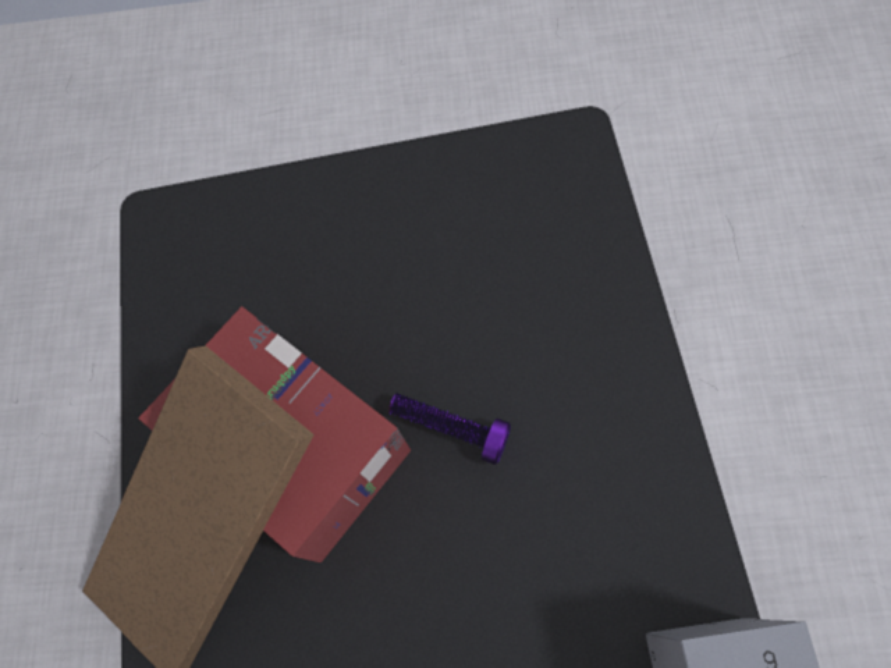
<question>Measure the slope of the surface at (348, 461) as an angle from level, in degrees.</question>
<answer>0°</answer>
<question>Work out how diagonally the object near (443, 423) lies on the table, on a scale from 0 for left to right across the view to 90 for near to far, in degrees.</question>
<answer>22°</answer>
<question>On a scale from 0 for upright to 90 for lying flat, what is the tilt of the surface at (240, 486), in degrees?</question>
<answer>56°</answer>
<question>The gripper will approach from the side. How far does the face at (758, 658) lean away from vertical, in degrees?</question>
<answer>90°</answer>
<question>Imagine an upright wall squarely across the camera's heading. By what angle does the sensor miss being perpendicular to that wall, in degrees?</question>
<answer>21°</answer>
